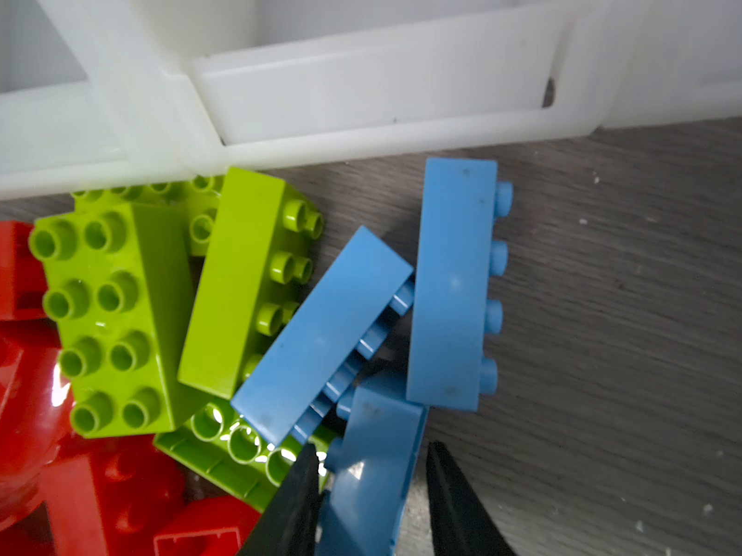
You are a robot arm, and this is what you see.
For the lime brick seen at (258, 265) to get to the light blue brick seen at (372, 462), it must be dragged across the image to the right.
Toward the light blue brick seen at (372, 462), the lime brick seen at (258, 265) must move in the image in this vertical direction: down.
